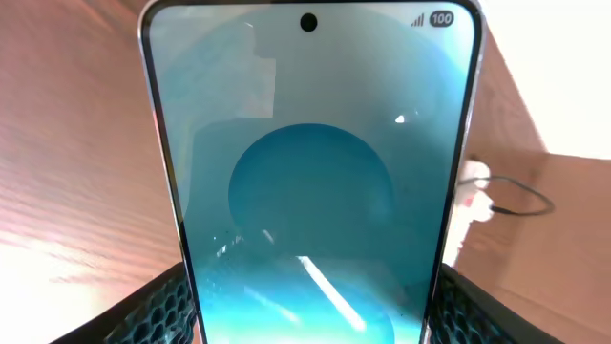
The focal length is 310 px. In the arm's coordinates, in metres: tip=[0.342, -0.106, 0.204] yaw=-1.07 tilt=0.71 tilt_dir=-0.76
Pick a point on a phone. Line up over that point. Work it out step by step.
Phone: at (310, 182)
Where the gripper would land: (305, 282)
Gap right in the image ≈ -0.008 m
Gap up in the image ≈ 0.036 m
Image right, in the arm's axes = (cos(yaw), sin(yaw)) = (cos(-1.07), sin(-1.07)) = (0.480, -0.877)
Image up, in the arm's axes = (-sin(yaw), cos(yaw)) = (0.877, 0.480)
Move = gap right * image right + gap up * image up = -0.008 * (0.480, -0.877) + 0.036 * (0.877, 0.480) = (0.028, 0.024) m
New position = tip + move = (0.342, -0.106) + (0.028, 0.024) = (0.370, -0.082) m
Length of the move = sqrt(0.028^2 + 0.024^2) = 0.037 m
Lined up before moving (within 0.02 m)? 0.037 >= 0.02, so no
